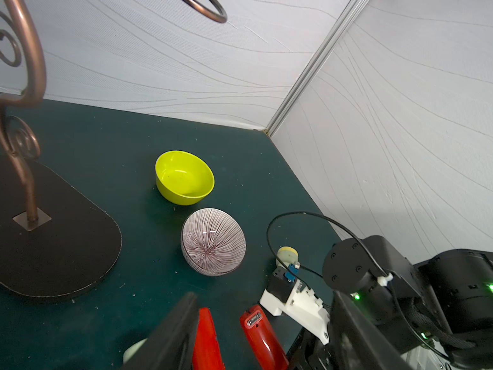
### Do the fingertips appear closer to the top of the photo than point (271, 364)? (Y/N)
Y

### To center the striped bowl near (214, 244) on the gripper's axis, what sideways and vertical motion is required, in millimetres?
92 left, 181 down

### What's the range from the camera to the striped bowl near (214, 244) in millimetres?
392

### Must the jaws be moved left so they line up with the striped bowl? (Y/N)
Y

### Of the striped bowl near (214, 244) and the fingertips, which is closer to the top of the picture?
the striped bowl near (214, 244)

